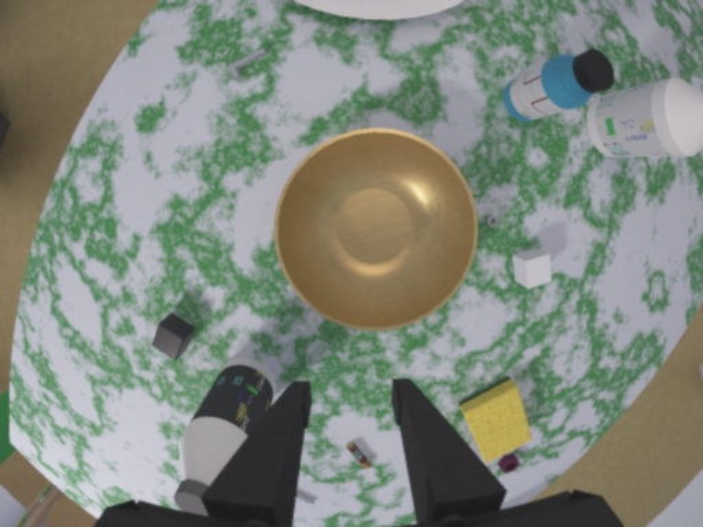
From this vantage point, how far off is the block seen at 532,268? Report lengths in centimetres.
about 27.8cm

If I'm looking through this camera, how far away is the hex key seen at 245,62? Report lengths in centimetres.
about 25.2cm

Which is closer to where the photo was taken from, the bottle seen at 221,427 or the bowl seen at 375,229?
the bottle

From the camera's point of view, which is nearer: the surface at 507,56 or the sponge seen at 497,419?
the surface at 507,56

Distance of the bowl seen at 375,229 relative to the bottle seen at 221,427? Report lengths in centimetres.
about 20.6cm

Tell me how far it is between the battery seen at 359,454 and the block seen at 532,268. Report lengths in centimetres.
about 27.6cm

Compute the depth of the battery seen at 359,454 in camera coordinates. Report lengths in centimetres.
about 34.5cm

